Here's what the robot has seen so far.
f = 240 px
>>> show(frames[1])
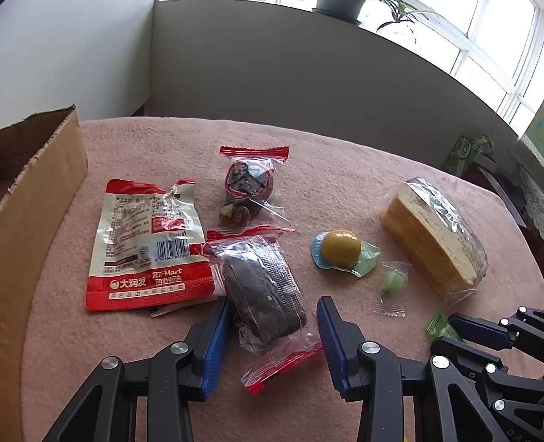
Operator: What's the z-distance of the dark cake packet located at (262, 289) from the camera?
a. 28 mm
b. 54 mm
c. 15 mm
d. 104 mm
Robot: d
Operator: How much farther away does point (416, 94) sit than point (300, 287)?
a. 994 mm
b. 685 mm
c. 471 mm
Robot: c
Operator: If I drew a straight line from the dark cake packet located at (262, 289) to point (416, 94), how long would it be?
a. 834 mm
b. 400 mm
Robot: a
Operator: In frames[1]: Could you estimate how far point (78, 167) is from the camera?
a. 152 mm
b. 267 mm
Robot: a
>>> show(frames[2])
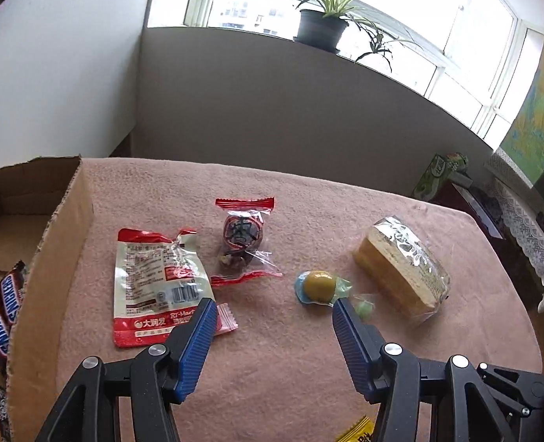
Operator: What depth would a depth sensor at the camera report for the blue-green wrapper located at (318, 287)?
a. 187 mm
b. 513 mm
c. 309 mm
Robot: a
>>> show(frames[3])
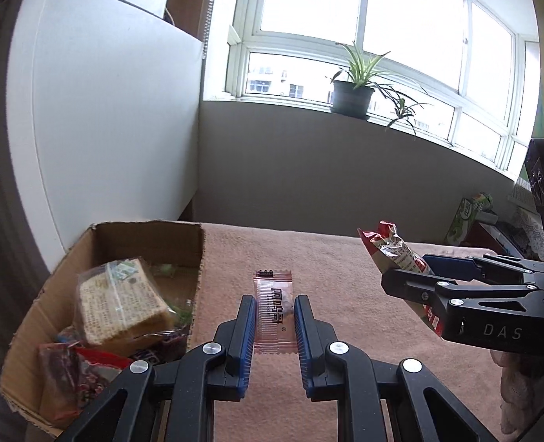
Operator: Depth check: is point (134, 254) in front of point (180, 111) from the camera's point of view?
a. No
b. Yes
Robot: b
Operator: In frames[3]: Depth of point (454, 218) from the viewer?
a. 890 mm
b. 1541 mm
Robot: a
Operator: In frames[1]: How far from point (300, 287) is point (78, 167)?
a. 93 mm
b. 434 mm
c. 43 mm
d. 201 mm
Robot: d
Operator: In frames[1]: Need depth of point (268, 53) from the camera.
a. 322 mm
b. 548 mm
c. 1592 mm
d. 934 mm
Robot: b
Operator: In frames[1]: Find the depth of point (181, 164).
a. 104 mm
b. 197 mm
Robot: b
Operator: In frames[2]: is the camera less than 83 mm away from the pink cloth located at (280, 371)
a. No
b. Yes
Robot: a
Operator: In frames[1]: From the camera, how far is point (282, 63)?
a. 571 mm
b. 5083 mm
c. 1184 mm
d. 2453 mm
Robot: a
